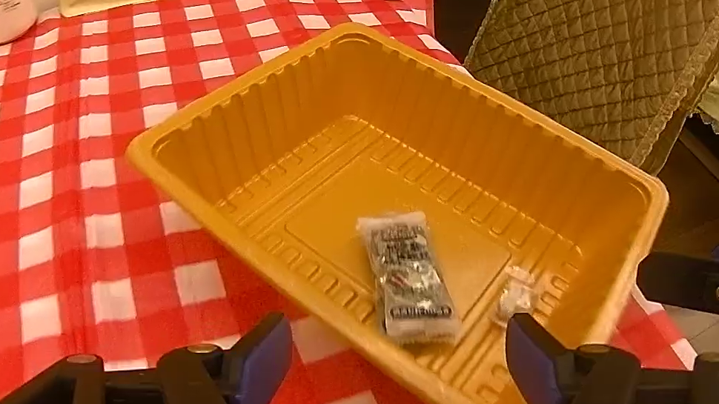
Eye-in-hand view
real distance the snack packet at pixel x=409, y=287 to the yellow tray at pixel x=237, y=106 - 15.9 centimetres
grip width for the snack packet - 3.9 centimetres
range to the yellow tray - 34.5 centimetres
